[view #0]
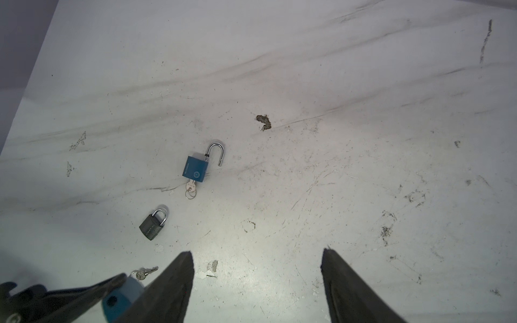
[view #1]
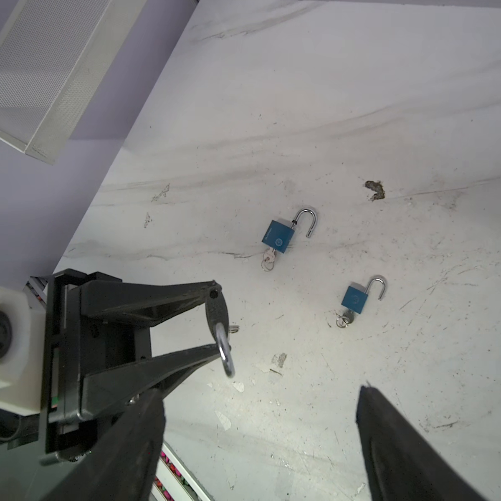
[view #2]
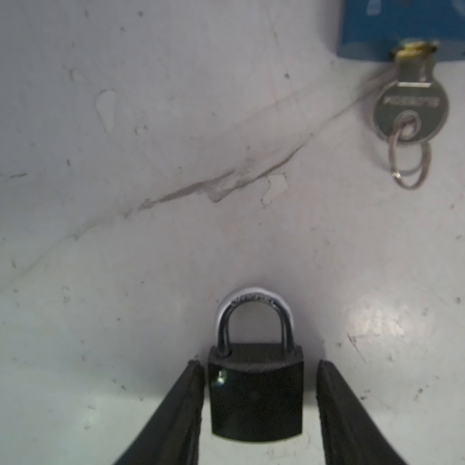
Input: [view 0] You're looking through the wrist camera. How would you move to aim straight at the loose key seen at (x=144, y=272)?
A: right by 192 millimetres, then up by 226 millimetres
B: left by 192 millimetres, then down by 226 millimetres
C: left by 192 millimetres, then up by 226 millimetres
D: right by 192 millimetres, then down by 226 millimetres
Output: B
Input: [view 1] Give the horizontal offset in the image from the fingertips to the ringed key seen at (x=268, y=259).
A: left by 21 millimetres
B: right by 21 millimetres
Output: B
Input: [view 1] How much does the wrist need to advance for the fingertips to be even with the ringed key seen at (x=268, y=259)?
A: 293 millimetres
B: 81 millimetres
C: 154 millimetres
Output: A
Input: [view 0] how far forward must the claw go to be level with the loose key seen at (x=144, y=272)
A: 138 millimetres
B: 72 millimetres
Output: A
